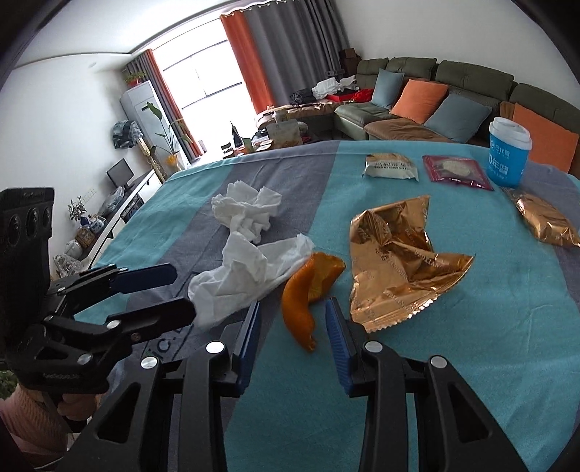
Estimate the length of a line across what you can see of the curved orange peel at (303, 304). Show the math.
Physical size ≈ 5.5 cm
Endpoints: (292, 335), (324, 252)
Size in the image = √((324 - 292)² + (335 - 252)²) = 89 px
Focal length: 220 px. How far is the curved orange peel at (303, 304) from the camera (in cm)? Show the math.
Depth = focal length × physical size / size in the image = 220 × 5.5 / 89 = 13.6 cm
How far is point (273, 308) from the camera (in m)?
0.150
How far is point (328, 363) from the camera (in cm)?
11.7
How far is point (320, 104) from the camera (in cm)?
203.2
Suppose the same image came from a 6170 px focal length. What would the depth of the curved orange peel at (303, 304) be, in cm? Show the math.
Depth = focal length × physical size / size in the image = 6170 × 5.5 / 89 = 381.3 cm
